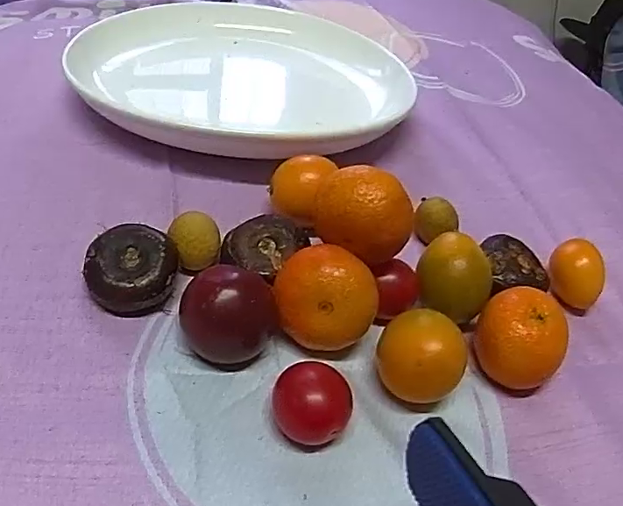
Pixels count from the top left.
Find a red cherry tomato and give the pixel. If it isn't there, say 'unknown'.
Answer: <311, 403>
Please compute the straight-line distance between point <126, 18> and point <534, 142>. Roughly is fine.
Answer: About 36 cm.
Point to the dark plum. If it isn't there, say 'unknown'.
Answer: <225, 313>
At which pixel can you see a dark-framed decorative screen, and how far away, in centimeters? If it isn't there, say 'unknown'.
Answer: unknown
